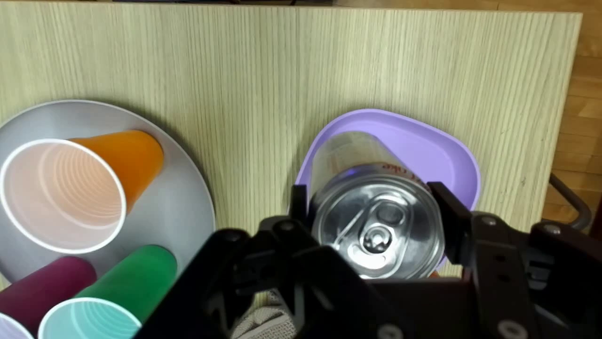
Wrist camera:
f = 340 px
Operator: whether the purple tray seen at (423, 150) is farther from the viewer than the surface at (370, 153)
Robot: yes
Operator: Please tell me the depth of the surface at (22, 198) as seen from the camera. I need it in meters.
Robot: Depth: 0.270 m.
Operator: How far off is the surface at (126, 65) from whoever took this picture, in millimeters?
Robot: I'd say 352 mm.
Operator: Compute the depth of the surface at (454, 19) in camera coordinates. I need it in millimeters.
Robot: It's about 340 mm away.
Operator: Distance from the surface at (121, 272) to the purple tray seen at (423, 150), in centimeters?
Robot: About 33.2 cm.
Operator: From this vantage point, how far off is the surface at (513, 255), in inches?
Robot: The surface at (513, 255) sits about 3.9 in away.
